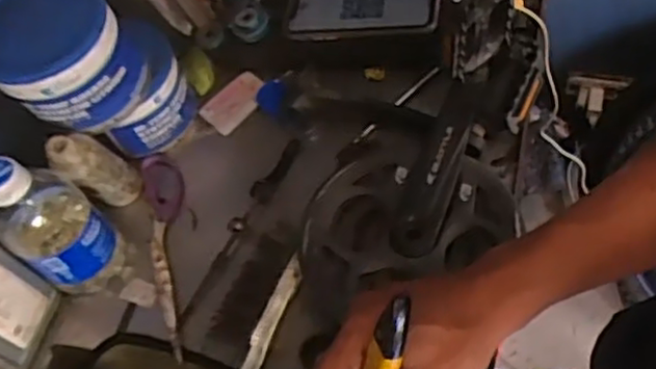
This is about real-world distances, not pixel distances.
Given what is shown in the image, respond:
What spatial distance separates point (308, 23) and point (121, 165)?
21.0 centimetres

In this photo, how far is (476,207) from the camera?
58.5 centimetres

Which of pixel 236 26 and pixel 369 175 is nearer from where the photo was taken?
pixel 369 175

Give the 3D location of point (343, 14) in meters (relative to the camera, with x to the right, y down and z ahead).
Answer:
(0.015, -0.164, 0.672)

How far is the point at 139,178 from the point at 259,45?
0.549 feet

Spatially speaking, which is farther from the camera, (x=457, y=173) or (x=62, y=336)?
(x=62, y=336)

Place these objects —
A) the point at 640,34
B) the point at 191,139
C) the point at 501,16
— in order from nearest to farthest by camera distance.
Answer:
the point at 501,16 → the point at 191,139 → the point at 640,34

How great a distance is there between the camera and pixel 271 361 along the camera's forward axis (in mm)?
596

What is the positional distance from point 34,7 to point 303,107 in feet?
0.761

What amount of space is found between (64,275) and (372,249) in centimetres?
24.4

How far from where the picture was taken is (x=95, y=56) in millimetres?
561

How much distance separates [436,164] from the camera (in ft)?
1.914

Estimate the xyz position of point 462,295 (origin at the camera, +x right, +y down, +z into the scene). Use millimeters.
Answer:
(80, 66, 417)

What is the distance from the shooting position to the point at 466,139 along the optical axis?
0.607 metres

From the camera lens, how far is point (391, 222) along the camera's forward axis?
592 millimetres

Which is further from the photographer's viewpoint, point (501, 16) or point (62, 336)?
point (62, 336)

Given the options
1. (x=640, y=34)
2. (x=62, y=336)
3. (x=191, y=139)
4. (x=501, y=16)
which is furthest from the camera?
(x=640, y=34)

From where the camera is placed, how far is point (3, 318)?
0.591m

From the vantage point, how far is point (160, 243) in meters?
0.664

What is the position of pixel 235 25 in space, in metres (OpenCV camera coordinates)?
(-0.088, -0.156, 0.696)

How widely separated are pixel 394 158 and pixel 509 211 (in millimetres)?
114

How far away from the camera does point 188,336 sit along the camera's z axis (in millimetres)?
623

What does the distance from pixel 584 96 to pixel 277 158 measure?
31.08 inches
